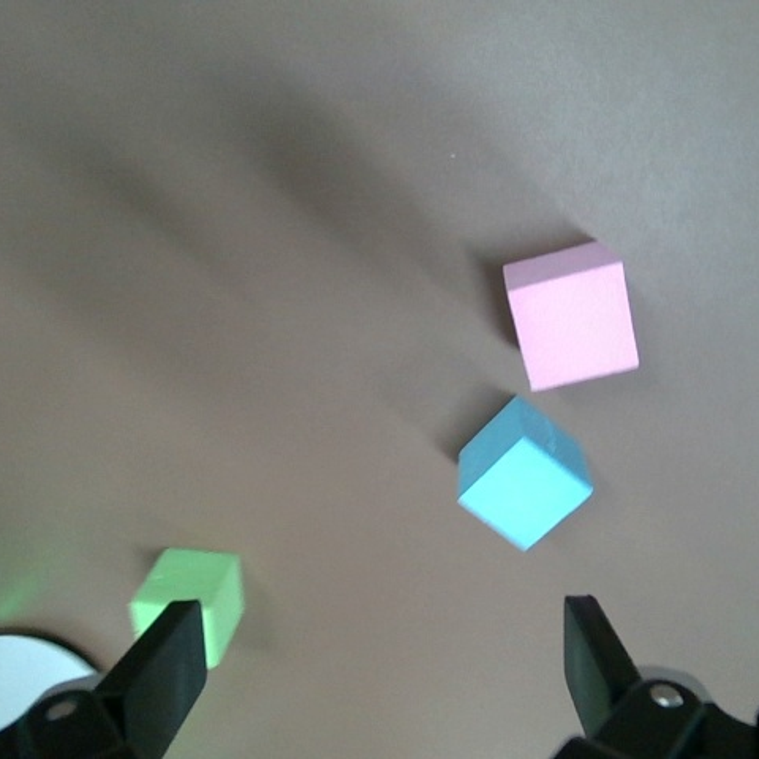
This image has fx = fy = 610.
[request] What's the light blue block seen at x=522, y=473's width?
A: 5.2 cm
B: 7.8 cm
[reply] B
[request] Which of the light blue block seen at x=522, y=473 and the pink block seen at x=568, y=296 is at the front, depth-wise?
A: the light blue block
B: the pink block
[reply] B
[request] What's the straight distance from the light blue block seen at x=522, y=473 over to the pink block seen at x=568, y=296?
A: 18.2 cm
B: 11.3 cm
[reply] B
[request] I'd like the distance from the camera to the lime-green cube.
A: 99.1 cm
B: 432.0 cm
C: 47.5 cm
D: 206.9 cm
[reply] C
